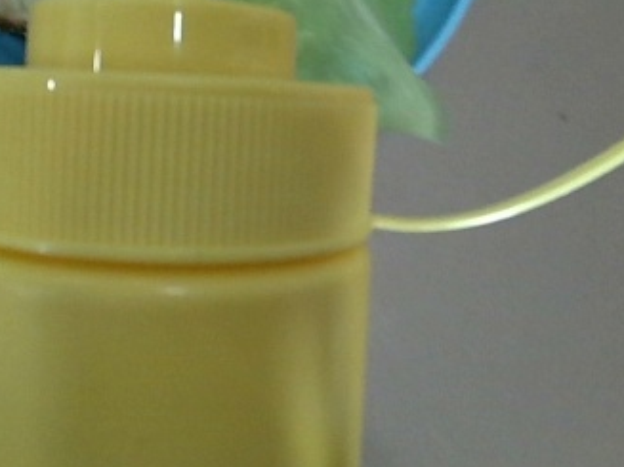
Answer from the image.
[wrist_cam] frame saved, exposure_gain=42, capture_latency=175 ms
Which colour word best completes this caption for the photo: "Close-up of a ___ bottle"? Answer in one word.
Yellow

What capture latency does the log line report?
The log line reports a capture latency of 175 ms.

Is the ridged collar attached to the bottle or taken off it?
The ridged collar is attached to the bottle.

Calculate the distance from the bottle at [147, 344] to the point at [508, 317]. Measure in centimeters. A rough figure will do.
About 24 centimetres.

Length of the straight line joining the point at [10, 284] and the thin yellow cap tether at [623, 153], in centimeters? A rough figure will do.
I get 27 centimetres.

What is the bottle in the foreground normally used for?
Holding and dispensing liquid

